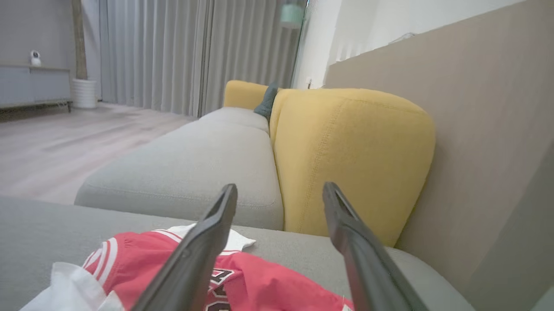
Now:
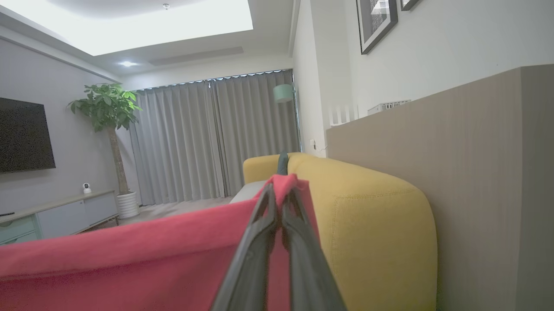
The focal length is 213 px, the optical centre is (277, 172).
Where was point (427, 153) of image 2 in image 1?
[454, 83]
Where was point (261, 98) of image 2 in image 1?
[265, 14]
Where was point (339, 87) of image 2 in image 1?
[360, 19]
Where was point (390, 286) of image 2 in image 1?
[365, 208]
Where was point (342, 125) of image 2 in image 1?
[351, 58]
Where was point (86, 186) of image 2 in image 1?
[35, 56]
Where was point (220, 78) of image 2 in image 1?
out of view
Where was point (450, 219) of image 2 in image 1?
[451, 156]
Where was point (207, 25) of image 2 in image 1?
out of view
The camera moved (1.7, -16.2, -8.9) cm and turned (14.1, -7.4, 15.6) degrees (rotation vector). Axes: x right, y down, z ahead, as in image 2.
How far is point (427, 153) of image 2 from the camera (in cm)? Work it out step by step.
Match in image 1: (454, 83)
Lens distortion: too large to triangulate
Estimated depth ≈ 59.4 cm
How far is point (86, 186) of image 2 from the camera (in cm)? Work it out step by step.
Match in image 1: (35, 56)
Lens distortion: too large to triangulate
Estimated depth ≈ 271.7 cm
